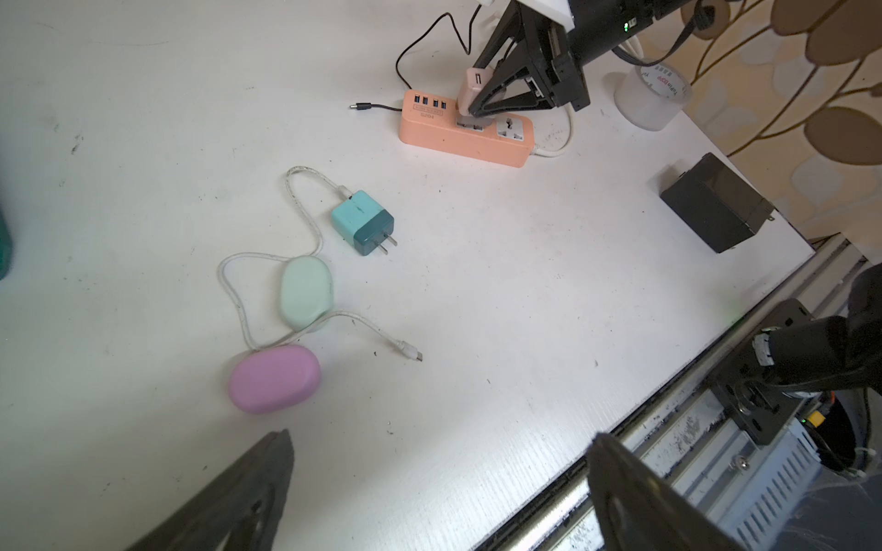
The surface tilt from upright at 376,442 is 90°.
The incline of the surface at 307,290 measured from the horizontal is 2°.
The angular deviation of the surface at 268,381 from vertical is 87°.
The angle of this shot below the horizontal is 63°.
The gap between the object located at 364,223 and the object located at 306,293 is 3 cm.
